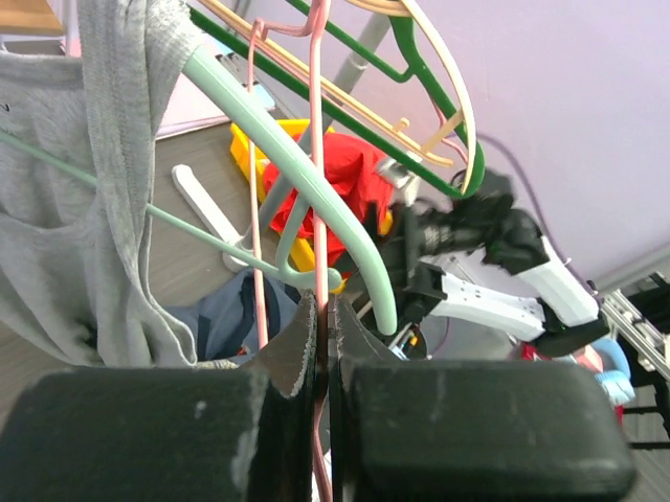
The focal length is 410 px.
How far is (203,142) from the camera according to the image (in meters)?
0.773

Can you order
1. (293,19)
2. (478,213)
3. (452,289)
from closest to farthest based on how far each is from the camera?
(478,213) < (452,289) < (293,19)

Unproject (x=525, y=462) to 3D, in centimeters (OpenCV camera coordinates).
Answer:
(1.4, 1.5, 3.0)

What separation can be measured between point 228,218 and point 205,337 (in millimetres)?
251

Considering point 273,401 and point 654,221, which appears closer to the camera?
point 273,401

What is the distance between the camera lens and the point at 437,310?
2.176ft

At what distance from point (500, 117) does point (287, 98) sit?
52.0 centimetres

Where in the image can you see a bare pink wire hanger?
[316,136]

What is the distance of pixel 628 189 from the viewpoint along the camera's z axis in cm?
72.3

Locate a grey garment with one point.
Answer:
[115,209]

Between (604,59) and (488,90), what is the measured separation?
7.45 inches

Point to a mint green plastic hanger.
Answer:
[369,257]

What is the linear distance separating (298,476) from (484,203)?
0.483m

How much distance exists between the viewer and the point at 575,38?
2.218ft

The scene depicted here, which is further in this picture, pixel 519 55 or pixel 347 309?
pixel 519 55

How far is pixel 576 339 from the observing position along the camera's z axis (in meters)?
0.652

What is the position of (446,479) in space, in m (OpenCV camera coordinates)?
(0.008, 0.016, 0.029)

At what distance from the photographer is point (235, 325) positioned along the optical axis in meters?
0.561

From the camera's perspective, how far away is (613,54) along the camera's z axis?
0.657 meters

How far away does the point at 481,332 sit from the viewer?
89.2 cm
